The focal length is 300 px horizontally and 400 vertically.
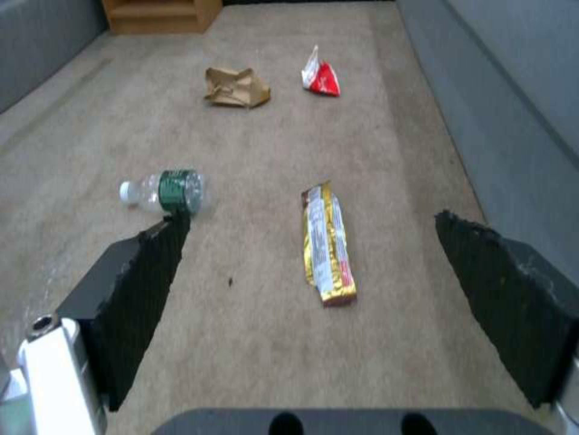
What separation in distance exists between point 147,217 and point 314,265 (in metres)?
0.334

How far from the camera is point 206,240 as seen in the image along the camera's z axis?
20.53 inches

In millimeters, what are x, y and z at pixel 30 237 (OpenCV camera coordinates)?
(-487, 25, 546)

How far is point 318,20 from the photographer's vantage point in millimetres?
1242

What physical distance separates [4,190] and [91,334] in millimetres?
813

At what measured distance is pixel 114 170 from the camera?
66.2 centimetres

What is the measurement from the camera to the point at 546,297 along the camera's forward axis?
0.244ft

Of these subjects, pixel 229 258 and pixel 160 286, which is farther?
pixel 229 258

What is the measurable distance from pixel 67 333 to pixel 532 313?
0.113 m

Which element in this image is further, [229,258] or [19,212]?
[19,212]

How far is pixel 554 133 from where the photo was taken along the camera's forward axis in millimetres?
343

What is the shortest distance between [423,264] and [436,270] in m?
0.020

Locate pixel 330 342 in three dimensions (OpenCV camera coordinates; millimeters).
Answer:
(55, 126, 400)

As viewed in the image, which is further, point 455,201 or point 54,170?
point 54,170

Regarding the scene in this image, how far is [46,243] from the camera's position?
0.536 metres

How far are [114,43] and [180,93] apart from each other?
0.530 m

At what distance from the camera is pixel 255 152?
67.9 cm

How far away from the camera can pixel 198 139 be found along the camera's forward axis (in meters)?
0.722

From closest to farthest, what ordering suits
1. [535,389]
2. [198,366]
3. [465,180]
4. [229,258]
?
[535,389]
[198,366]
[229,258]
[465,180]

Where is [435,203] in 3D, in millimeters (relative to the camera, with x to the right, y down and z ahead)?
(274, -21, 552)

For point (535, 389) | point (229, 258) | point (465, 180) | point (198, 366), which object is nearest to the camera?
point (535, 389)

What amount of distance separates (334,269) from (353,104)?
1.518 feet

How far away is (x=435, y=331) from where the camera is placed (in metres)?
0.403
